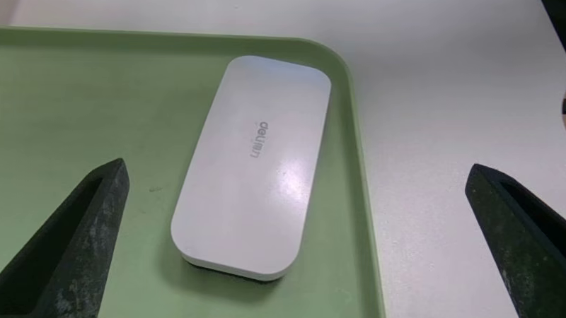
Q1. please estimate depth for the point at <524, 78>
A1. Roughly 321 mm.

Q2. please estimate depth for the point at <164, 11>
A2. Roughly 329 mm.

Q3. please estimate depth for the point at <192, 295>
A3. Roughly 216 mm.

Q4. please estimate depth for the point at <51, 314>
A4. Roughly 72 mm.

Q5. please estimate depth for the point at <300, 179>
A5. Roughly 222 mm.

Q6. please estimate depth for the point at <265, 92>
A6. Roughly 252 mm.

